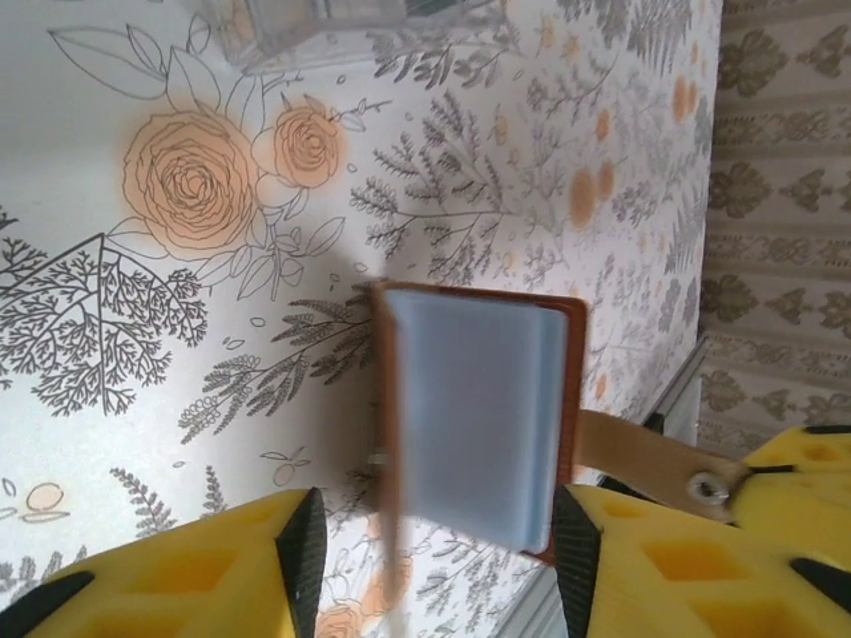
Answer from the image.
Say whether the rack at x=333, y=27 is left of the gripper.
yes

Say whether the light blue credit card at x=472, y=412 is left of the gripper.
no

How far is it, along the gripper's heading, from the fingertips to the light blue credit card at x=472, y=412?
8.5 centimeters

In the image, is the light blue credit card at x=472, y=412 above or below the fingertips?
above

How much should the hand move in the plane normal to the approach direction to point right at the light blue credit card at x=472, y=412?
right 1.3 centimeters and down 4.1 centimeters

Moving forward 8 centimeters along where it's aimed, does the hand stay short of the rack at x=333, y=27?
yes

